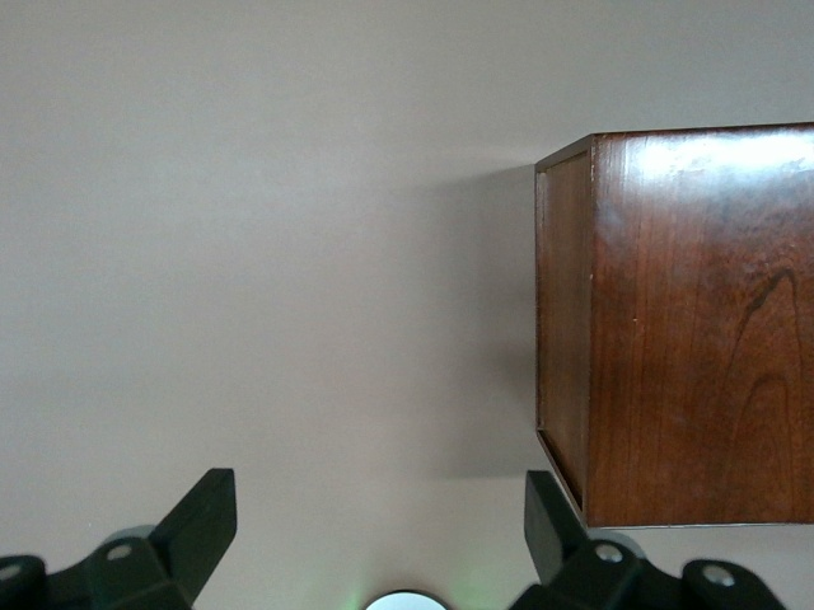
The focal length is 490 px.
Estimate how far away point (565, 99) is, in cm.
57.7
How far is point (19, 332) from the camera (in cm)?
64.9
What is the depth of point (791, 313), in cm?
40.2
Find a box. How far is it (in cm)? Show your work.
Pixel: (673, 324)
Opposite edges: (674, 131), (674, 524)
Apparent size = 524 - 131 = 393 px
Real size ≈ 33.6 cm
Distance = focal length * real size / apparent size = 490 * 33.6 / 393 = 41.9 cm
